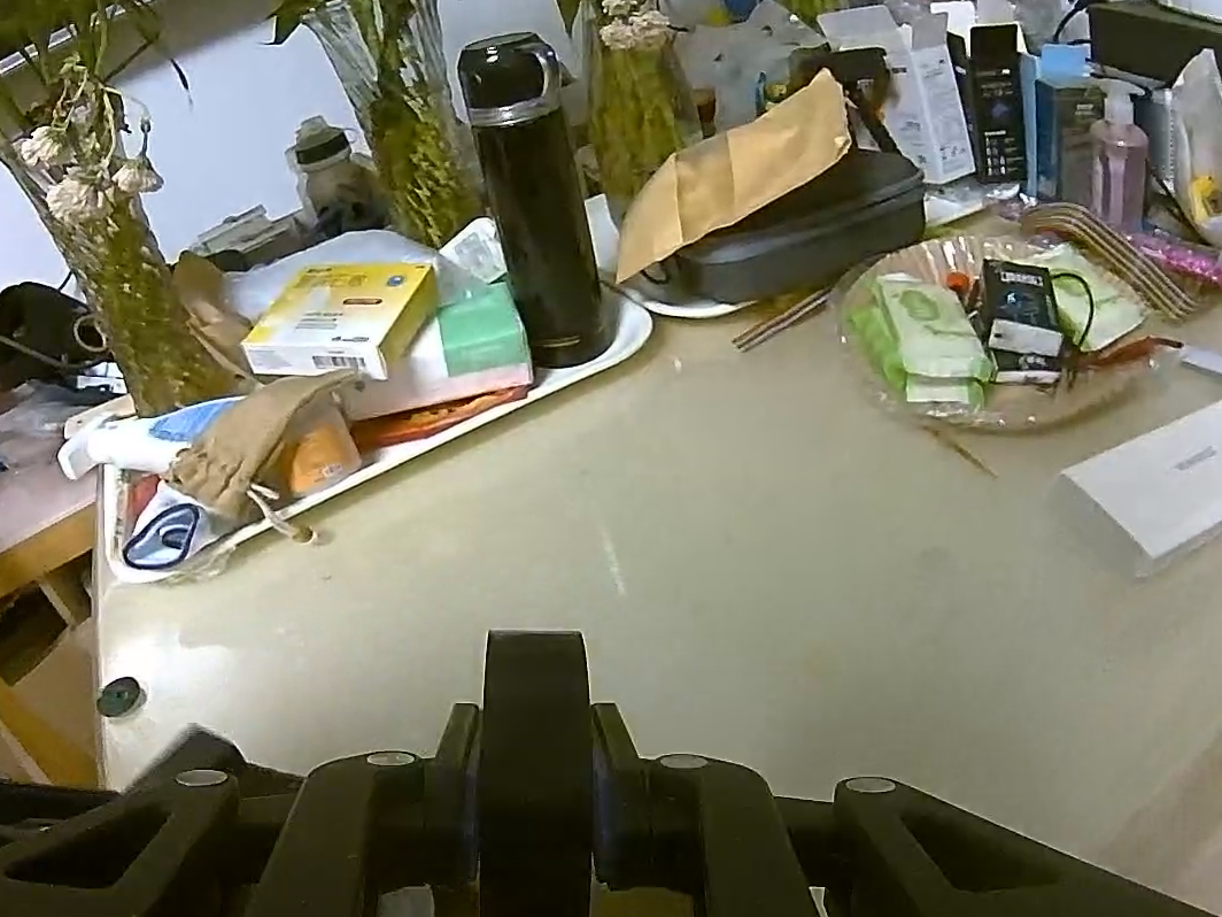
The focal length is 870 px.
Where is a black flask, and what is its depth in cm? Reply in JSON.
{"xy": [535, 203], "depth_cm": 55.3}
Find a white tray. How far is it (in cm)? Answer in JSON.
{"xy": [616, 347], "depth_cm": 62.6}
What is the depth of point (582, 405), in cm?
59.2
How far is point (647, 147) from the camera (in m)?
0.735
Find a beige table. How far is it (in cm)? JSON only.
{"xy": [719, 571], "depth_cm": 44.1}
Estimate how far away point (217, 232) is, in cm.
102.3
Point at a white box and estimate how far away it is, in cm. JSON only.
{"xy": [1178, 479], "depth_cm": 36.7}
